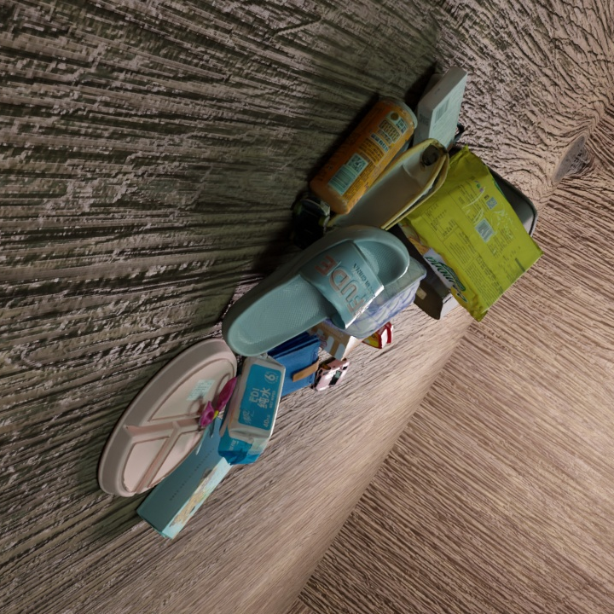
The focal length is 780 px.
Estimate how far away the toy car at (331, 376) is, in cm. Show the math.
Edge pixels: (313, 389), (348, 359)
True span across the view ≈ 8.8 cm
Span in the image = sqrt((348 - 313)^2 + (389 - 359)^2) = 46 px
Depth = focal length * true span / span in the image = 780 * 8.8 / 46 = 149.2 cm
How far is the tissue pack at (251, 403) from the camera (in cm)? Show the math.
Edge pixels: (270, 357), (234, 464)
True span across the view ≈ 15.2 cm
Span in the image = sqrt((270 - 234)^2 + (464 - 357)^2) = 113 px
Depth = focal length * true span / span in the image = 780 * 15.2 / 113 = 104.9 cm
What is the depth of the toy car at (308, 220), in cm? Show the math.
Edge pixels: (305, 192), (305, 248)
True span across the view ≈ 6.7 cm
Span in the image = 248 - 192 = 56 px
Depth = focal length * true span / span in the image = 780 * 6.7 / 56 = 93.3 cm
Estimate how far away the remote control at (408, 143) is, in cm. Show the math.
Edge pixels: (434, 71), (395, 159)
True span across the view ≈ 13.6 cm
Span in the image = sqrt((434 - 395)^2 + (159 - 71)^2) = 96 px
Depth = focal length * true span / span in the image = 780 * 13.6 / 96 = 110.5 cm
